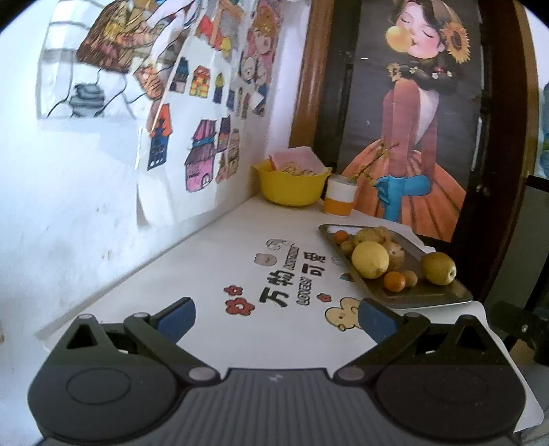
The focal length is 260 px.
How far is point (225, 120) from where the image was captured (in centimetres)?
39.0

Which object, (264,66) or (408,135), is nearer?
(264,66)

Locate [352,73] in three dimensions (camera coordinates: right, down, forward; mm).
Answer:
(304, -647, 823)

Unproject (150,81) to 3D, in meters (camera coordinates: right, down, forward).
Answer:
(-0.136, -0.168, 0.212)

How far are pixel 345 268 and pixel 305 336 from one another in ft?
0.596

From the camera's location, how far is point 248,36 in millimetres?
403

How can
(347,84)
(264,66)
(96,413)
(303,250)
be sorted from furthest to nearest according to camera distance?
(347,84), (264,66), (303,250), (96,413)

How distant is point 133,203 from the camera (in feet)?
0.827

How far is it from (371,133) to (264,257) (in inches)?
30.77

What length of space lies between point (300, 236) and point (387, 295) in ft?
0.707

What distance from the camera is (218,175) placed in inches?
16.67

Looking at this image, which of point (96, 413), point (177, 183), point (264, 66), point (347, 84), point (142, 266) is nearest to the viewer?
point (96, 413)

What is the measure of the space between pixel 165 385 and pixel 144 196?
259mm

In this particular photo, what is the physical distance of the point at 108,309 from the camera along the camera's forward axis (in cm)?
19.7

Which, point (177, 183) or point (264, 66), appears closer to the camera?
point (177, 183)

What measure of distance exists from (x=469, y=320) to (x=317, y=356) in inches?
6.20

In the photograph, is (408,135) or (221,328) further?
(408,135)

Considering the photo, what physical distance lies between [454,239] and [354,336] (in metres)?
1.024

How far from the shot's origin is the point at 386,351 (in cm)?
6.6

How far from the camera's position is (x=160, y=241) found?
324 mm

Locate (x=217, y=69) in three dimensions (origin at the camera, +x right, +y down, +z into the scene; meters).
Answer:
(-0.089, -0.256, 0.318)

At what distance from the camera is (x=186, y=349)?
187 mm

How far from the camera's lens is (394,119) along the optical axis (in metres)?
0.852
